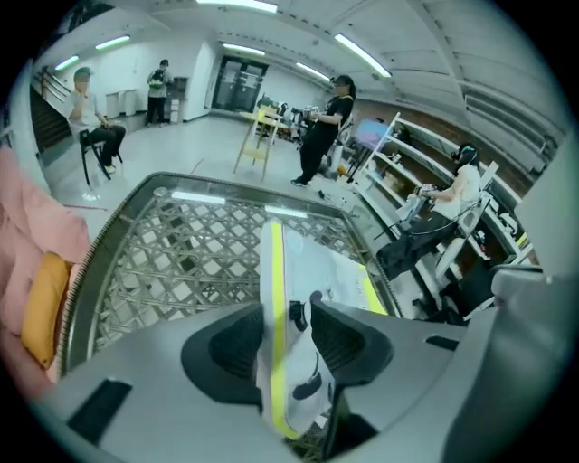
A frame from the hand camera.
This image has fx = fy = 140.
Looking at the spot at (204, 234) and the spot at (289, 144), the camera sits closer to the spot at (204, 234).
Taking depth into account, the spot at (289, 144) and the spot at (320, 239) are 474.7 centimetres apart.
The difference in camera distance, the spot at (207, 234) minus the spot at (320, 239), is -10.8 centimetres.
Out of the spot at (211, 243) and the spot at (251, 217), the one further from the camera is the spot at (251, 217).
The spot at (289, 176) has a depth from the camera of 216.1 centimetres.
